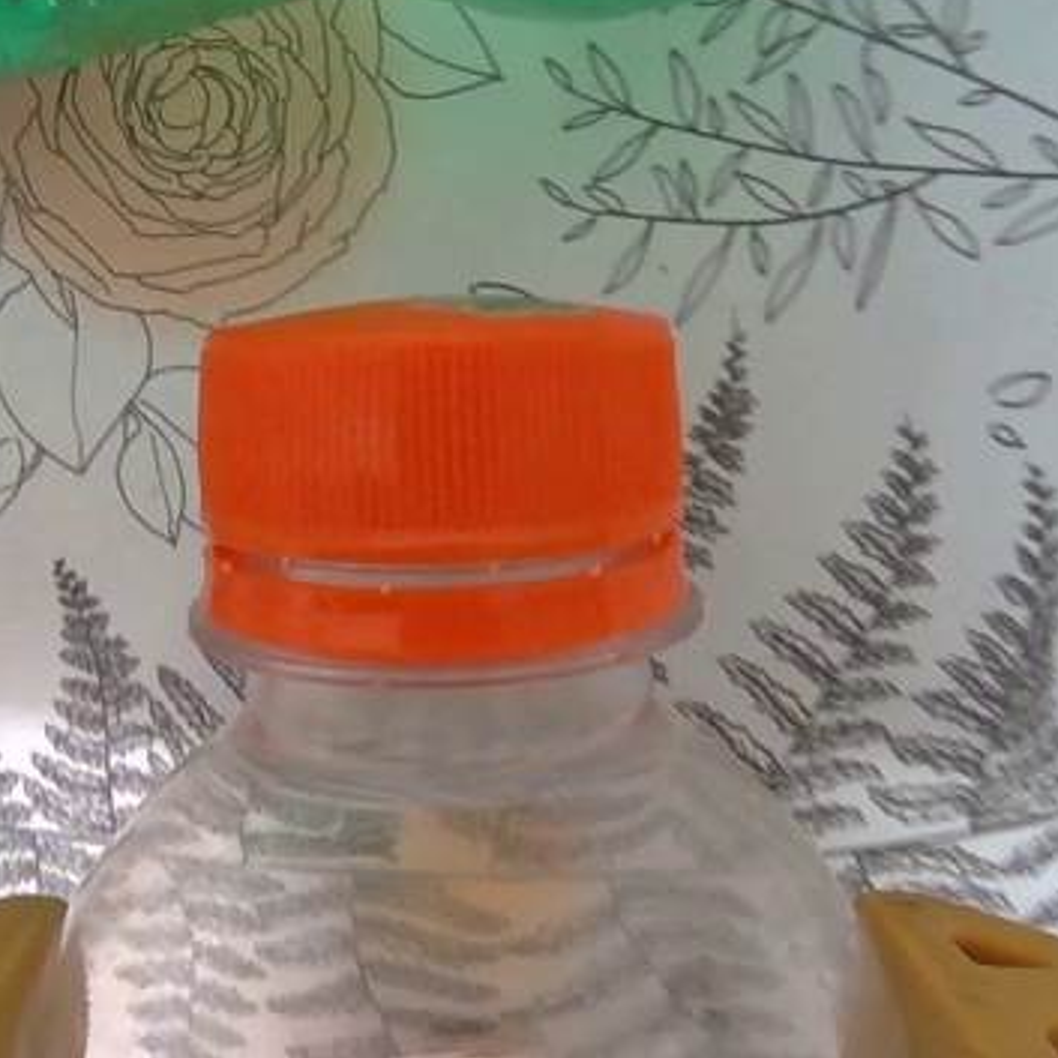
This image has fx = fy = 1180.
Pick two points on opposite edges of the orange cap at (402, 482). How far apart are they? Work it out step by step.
Actual size ~ 3.0 cm
Edge pixels: (205, 487), (679, 477)
Size in pixels = sqrt((679 - 205)**2 + (487 - 477)**2) = 474 px
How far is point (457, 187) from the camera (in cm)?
10.6
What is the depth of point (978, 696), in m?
0.113
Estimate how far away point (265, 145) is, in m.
0.106
